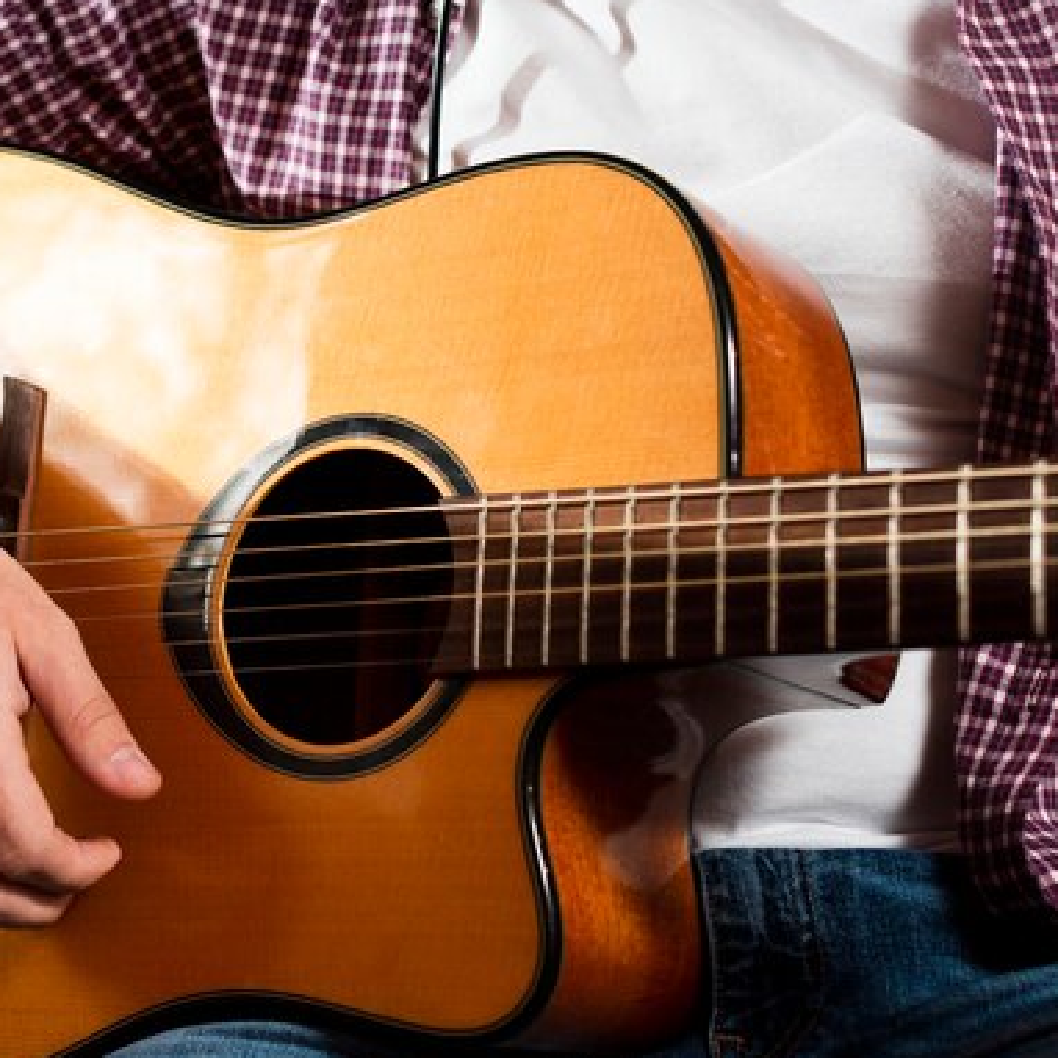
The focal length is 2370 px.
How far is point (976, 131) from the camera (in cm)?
83.0
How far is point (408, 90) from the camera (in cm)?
92.1
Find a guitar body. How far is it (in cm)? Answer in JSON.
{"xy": [256, 787], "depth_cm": 78.3}
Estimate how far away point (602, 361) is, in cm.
74.4
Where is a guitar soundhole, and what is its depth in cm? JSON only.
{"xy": [339, 596], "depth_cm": 81.2}
